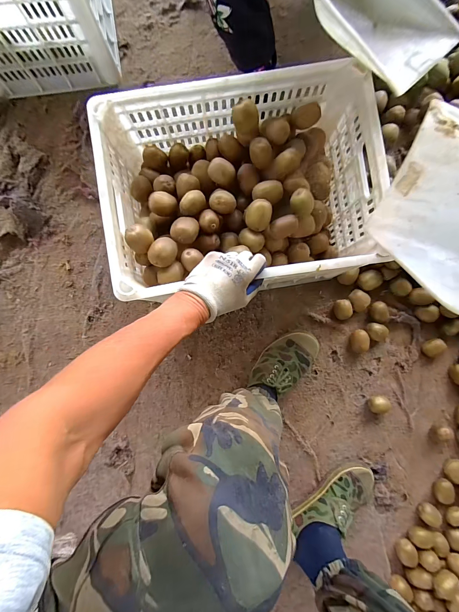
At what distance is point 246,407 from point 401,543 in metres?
0.703

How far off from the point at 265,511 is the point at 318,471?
23.14 inches

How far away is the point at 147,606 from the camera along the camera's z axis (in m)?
0.204

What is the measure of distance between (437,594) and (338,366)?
0.567 meters

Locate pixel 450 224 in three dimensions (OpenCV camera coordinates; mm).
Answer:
(304, -111, 386)

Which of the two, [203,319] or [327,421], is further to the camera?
[327,421]

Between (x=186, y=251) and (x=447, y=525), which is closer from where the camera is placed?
(x=186, y=251)

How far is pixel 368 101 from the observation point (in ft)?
1.526

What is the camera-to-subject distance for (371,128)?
0.475m

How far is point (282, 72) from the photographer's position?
476mm

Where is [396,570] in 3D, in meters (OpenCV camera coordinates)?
(0.418, 0.663, 0.705)

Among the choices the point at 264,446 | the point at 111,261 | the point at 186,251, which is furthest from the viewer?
the point at 186,251

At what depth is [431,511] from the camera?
0.690 meters

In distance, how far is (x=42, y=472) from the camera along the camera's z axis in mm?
200

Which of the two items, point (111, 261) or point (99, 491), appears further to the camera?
point (99, 491)

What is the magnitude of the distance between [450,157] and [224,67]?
0.638m

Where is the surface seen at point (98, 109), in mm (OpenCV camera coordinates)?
(-218, -326, 466)

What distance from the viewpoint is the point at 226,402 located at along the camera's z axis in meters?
0.400

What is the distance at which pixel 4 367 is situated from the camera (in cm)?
70.6

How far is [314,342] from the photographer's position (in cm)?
67.5

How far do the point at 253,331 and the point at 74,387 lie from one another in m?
0.510

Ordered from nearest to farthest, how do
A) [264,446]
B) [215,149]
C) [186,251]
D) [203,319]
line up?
[264,446], [203,319], [186,251], [215,149]

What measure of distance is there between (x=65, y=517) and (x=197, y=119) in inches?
38.16
